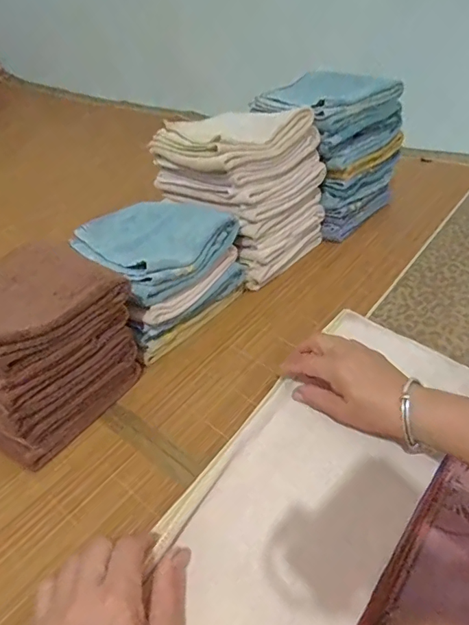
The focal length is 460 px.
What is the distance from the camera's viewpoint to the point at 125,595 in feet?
0.963

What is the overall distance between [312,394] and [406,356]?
5.68 inches

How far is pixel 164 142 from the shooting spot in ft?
2.055

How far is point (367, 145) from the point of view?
0.700 meters

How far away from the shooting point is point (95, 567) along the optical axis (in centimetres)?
31.1

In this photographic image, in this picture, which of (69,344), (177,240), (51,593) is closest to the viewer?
(51,593)

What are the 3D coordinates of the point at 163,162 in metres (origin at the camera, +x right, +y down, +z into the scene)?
(-0.096, -0.204, 0.630)

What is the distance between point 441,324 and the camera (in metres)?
0.567

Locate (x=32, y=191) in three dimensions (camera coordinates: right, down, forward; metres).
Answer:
(-0.480, -0.288, 1.103)

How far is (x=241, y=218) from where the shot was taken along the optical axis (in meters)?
0.583

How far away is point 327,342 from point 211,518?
0.196 m

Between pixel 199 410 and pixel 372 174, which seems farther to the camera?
pixel 372 174

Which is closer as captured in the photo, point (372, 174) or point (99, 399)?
point (99, 399)

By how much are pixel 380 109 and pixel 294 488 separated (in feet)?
1.802

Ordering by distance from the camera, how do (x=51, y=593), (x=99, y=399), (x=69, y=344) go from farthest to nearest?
(x=99, y=399) → (x=69, y=344) → (x=51, y=593)

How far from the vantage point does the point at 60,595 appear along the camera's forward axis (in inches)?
11.99

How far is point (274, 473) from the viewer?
0.418 metres

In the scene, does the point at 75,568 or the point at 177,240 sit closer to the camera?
the point at 75,568

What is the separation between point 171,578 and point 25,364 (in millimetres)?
205

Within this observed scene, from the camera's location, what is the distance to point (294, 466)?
0.422 meters

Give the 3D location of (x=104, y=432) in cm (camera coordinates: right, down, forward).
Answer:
(-12.7, 11.7, 45.5)

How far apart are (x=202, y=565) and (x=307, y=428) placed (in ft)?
0.513

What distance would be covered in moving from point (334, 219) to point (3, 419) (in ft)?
1.682
